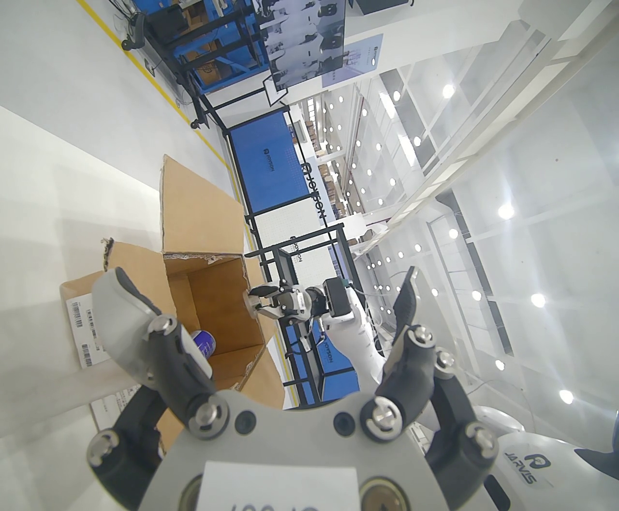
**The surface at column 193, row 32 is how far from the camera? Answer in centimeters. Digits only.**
195.4

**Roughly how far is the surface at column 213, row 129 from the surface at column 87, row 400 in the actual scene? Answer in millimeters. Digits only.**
3767

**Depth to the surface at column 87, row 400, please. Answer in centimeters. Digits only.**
19.9

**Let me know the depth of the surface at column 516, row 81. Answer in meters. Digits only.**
2.978

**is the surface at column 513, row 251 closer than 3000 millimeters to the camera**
no

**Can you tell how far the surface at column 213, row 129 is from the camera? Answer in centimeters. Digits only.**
324.5

